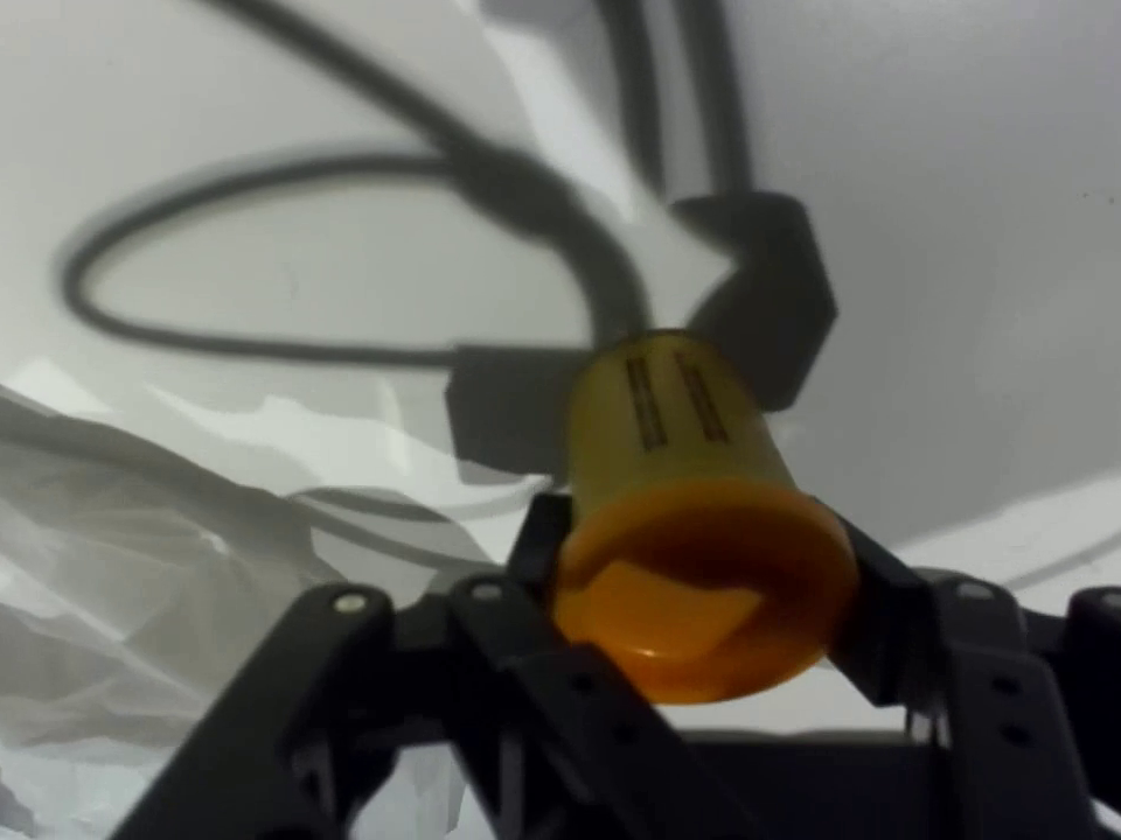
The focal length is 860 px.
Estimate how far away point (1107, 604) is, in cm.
11.8
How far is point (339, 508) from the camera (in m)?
0.213
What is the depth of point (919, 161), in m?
0.153
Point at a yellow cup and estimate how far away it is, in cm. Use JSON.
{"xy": [668, 421], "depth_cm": 14.9}
